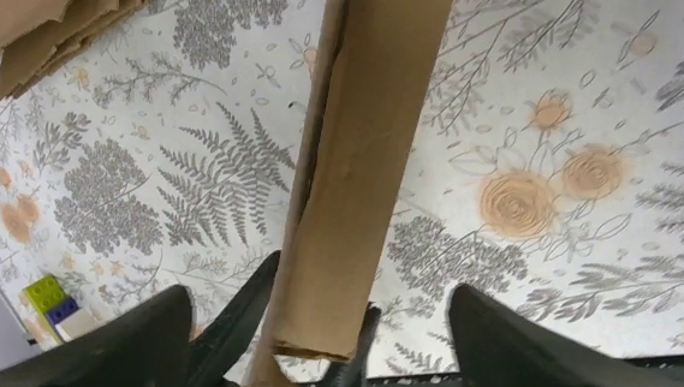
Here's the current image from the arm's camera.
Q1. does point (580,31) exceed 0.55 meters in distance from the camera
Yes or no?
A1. No.

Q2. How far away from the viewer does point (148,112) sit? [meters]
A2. 0.387 meters.

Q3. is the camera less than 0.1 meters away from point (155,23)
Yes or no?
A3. No.

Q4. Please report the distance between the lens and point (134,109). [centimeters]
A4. 39.3 centimeters.

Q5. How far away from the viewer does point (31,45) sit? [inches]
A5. 13.0 inches.

